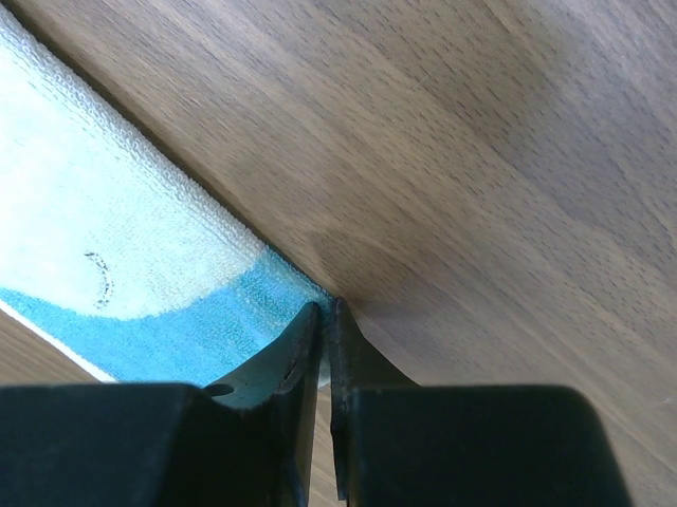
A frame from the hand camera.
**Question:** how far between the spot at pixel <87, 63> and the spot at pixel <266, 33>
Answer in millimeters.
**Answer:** 53 millimeters

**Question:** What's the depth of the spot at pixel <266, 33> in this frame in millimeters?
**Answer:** 101 millimeters

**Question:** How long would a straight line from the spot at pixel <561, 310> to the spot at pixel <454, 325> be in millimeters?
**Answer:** 34 millimeters

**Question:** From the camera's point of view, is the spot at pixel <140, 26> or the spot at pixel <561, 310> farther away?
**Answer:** the spot at pixel <561, 310>

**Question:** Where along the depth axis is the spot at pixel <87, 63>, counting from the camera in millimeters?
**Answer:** 113 millimeters

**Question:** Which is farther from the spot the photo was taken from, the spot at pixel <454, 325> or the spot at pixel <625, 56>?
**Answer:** the spot at pixel <454, 325>

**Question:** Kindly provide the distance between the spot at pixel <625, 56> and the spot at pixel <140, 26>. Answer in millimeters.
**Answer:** 116 millimeters

